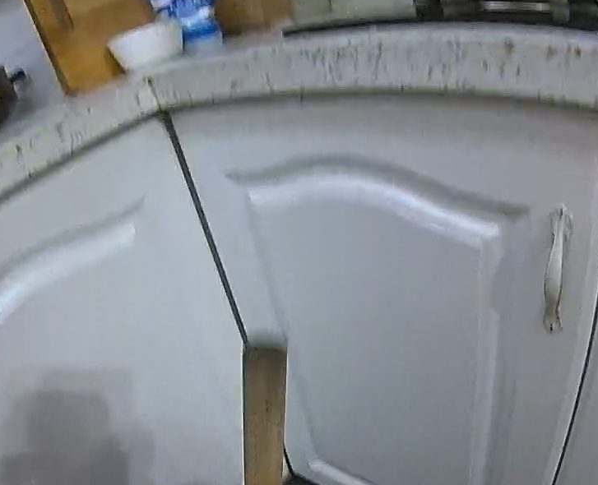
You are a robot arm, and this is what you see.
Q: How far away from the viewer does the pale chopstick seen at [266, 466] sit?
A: Maybe 4.0 in.
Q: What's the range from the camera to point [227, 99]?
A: Roughly 19.3 in.
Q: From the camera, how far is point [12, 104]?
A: Estimated at 28.3 in.
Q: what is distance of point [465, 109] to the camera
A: Approximately 13.8 in.
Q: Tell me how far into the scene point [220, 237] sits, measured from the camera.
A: It's 24.6 in away.
